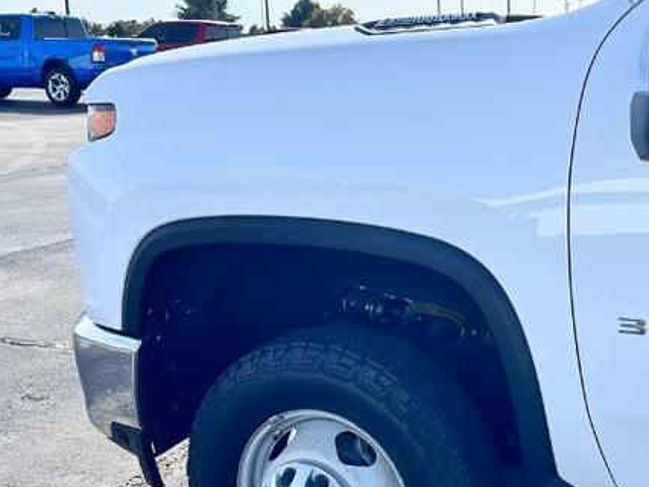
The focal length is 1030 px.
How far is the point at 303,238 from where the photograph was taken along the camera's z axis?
7.89 ft

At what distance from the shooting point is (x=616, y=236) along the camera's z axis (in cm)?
197

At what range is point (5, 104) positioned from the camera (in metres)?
23.6

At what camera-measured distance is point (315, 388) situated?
2446 millimetres

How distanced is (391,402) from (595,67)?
2.89ft

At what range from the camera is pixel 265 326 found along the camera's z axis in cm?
308

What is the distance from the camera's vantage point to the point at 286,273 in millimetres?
2846

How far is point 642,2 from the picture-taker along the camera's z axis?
2.03 meters

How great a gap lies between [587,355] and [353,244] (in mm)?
585

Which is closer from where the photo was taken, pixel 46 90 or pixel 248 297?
pixel 248 297

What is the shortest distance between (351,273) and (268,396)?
38cm

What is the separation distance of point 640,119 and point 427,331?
3.22ft

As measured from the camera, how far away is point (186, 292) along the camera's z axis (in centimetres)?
292

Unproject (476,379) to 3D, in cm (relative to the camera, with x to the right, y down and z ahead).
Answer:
(40, 36, 268)

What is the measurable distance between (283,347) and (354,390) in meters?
0.26

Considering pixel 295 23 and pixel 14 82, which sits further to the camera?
pixel 295 23

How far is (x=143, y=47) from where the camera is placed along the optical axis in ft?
71.2

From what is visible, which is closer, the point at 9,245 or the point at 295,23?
the point at 9,245

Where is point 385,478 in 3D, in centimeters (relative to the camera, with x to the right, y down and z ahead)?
(15, 57, 249)

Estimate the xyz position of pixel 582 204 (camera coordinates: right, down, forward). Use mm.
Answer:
(513, -78, 2008)

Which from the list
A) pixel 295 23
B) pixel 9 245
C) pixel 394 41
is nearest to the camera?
pixel 394 41

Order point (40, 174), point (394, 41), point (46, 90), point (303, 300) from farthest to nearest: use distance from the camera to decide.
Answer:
1. point (46, 90)
2. point (40, 174)
3. point (303, 300)
4. point (394, 41)

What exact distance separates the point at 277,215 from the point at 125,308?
61cm
